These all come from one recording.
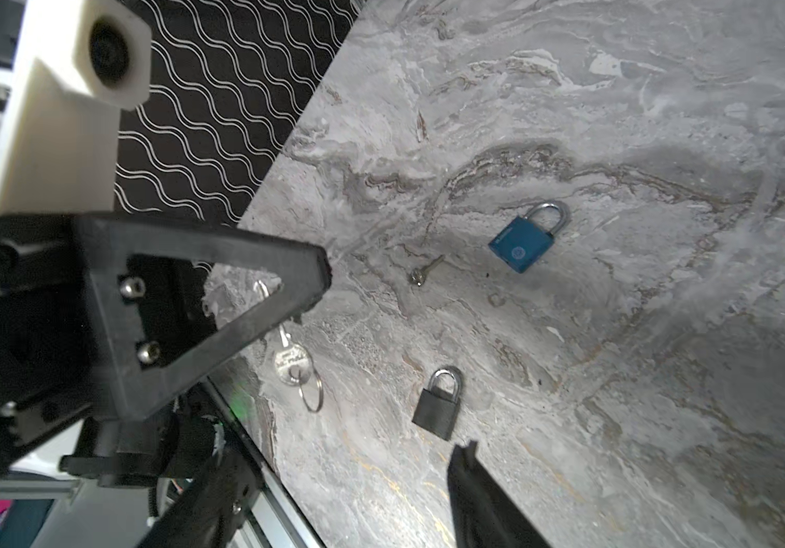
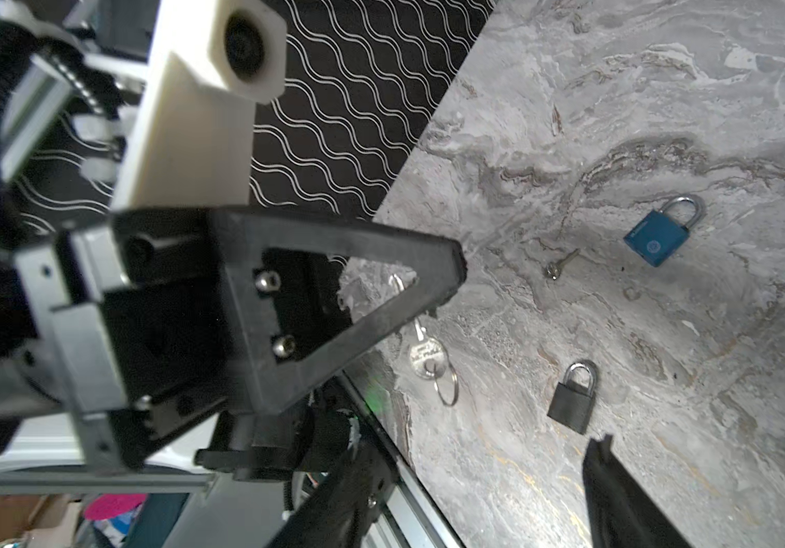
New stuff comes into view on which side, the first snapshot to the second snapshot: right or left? Left.
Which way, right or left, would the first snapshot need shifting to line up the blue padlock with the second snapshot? Right.
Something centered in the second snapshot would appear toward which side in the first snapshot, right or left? Left.
